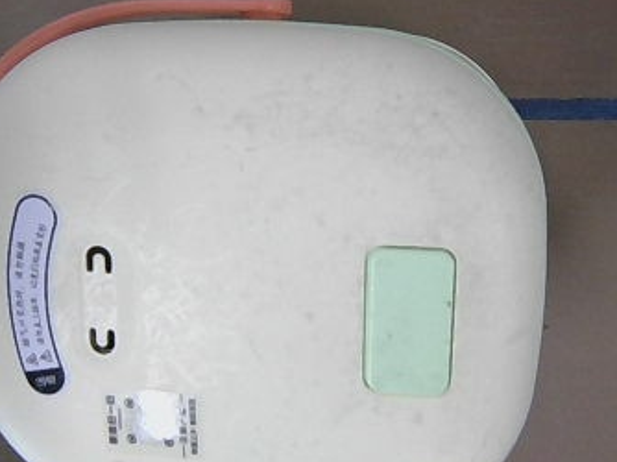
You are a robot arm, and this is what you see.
the button near (409,320) len - 1.8 inches
object width the button near (409,320) - 1.0 inches
